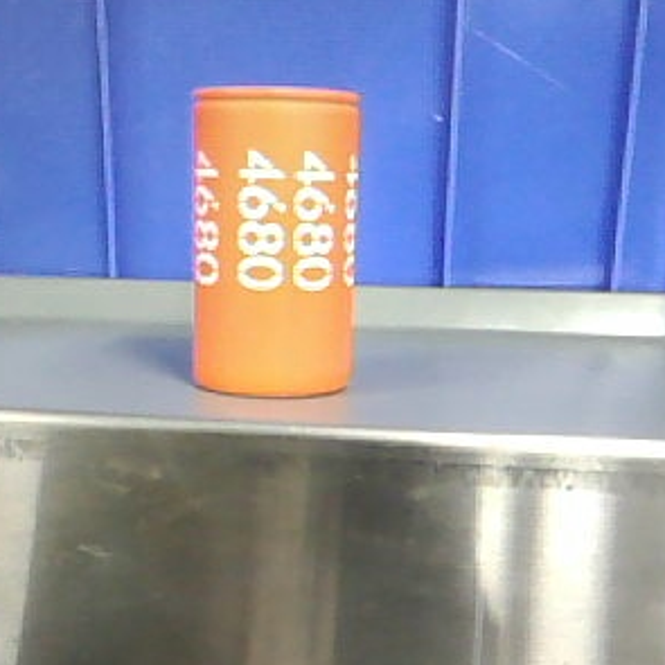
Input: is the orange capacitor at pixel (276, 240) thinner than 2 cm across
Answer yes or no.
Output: no
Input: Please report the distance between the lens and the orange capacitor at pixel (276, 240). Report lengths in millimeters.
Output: 290 mm
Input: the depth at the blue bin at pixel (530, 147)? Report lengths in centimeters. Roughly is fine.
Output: 44 cm
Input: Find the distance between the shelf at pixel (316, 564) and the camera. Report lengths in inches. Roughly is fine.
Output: 9 in
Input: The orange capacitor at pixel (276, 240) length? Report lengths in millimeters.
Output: 81 mm
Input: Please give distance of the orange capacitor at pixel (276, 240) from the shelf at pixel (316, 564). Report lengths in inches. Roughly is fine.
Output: 4 in
